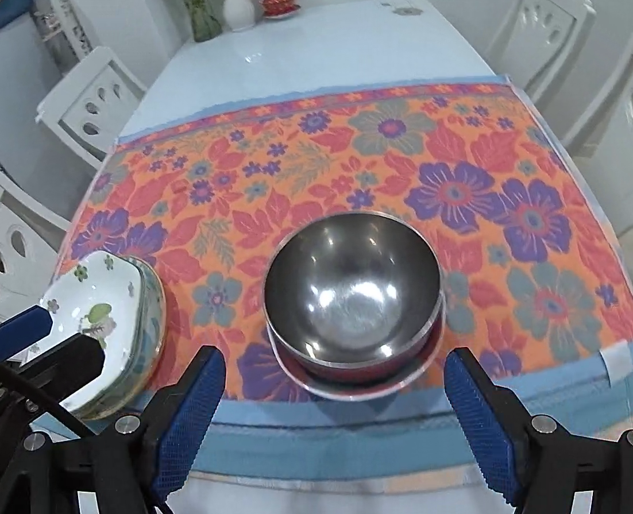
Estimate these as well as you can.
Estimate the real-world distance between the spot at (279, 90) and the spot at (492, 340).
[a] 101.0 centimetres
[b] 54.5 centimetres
[b]
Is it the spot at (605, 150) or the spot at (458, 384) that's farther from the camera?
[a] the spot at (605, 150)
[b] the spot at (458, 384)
[a]
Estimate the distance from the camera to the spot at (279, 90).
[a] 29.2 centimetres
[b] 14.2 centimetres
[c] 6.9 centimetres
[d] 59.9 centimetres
[d]
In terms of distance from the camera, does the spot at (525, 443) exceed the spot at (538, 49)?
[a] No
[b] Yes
[a]
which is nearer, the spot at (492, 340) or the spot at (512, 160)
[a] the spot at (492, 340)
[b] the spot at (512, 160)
[a]
